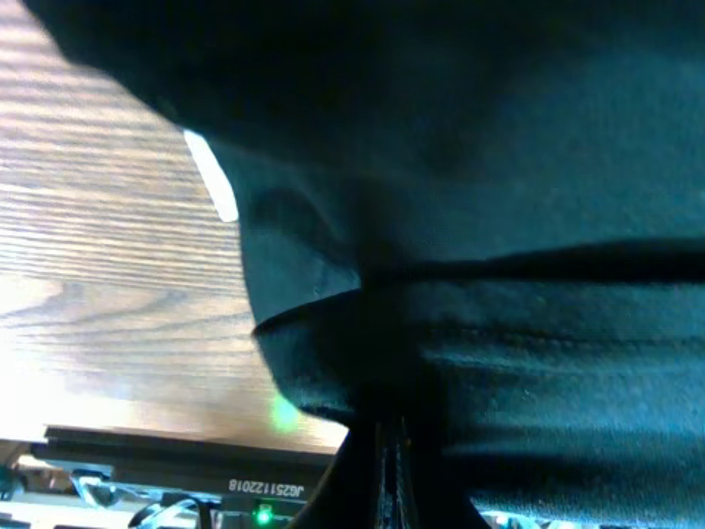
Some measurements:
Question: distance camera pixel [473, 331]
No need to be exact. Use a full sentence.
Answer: Looking through the camera, pixel [473, 331] is about 103mm away.

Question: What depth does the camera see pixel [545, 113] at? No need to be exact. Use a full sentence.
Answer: The camera's distance to pixel [545, 113] comes out to 72mm.

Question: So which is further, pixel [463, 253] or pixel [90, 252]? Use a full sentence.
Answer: Comparing pixel [90, 252] and pixel [463, 253], the more distant object is pixel [90, 252].

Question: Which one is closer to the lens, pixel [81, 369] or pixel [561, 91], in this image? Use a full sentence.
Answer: Of pixel [561, 91] and pixel [81, 369], the one nearer the lens is pixel [561, 91].

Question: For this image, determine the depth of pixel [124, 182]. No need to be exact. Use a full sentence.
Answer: In this image, the depth of pixel [124, 182] is roughly 100mm.

